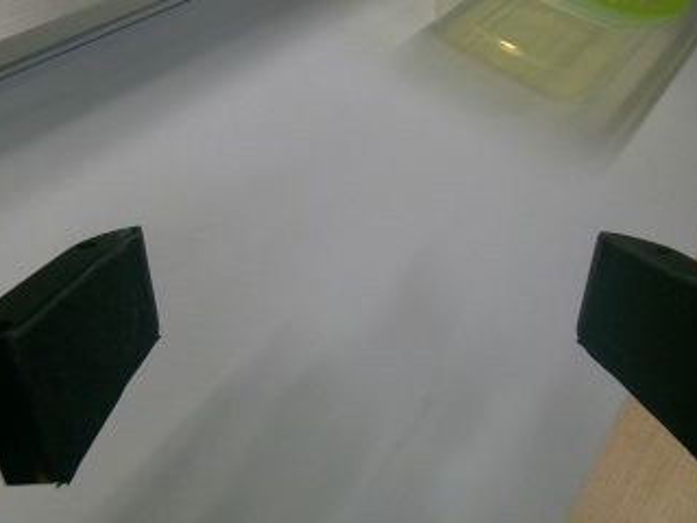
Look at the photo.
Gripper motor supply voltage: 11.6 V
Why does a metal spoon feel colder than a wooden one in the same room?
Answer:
Metal conducts heat away from your hand faster than wood does.
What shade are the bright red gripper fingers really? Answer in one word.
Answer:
Black
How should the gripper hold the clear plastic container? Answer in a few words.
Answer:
Gently, by its opposite sides.
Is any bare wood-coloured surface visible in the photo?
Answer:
Yes, a patch of it shows in the bottom right corner.
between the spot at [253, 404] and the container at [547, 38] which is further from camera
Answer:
the container at [547, 38]
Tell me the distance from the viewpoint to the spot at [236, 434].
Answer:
12.7 centimetres
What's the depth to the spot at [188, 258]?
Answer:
15.5 centimetres
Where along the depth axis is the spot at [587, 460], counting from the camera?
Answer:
13.5 centimetres
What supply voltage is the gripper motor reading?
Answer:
The gripper motor supply reads 11.6 V.
